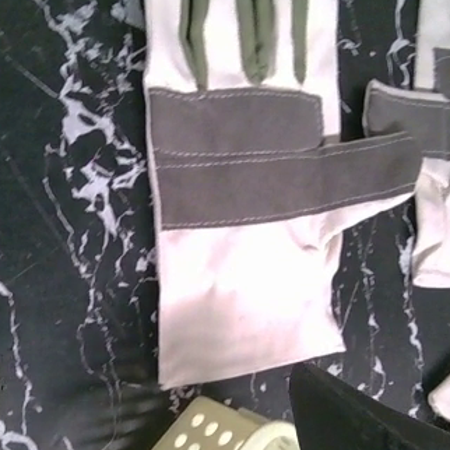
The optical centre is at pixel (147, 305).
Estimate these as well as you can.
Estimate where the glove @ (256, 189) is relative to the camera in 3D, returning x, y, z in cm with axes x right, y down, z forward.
(6.2, -6.6, 31.1)
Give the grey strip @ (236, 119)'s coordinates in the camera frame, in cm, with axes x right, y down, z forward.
(5.0, -10.4, 30.5)
